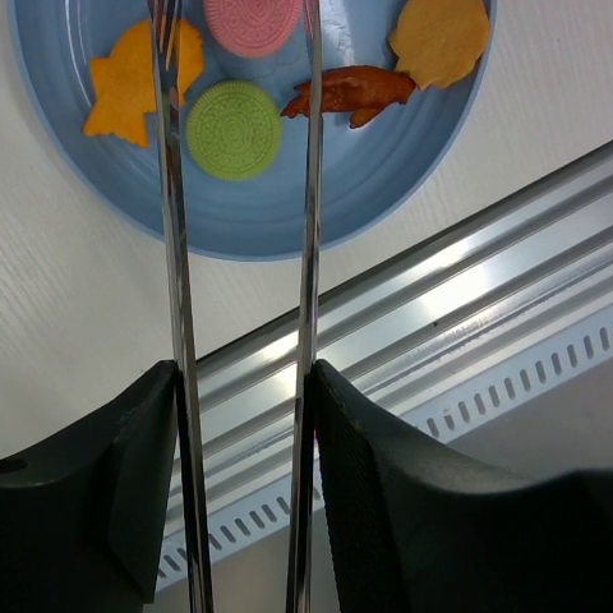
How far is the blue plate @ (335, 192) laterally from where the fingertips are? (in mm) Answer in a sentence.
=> Centering the tool tip on the blue plate @ (335, 192) calls for a sideways translation of 46 millimeters to the right.
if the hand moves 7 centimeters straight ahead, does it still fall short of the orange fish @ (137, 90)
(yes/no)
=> Yes
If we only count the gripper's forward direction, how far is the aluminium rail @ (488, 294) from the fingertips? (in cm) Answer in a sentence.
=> To be level with the aluminium rail @ (488, 294), the gripper must still advance 11.5 centimeters.
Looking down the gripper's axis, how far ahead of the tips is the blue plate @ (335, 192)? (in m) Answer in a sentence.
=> The gripper's remaining advance to be level with the blue plate @ (335, 192) is 0.124 meters.
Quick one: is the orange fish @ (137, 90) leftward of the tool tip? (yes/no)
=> Yes
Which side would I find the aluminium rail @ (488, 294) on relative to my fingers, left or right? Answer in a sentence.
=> To grasp the aluminium rail @ (488, 294), the jaws have to slide right.
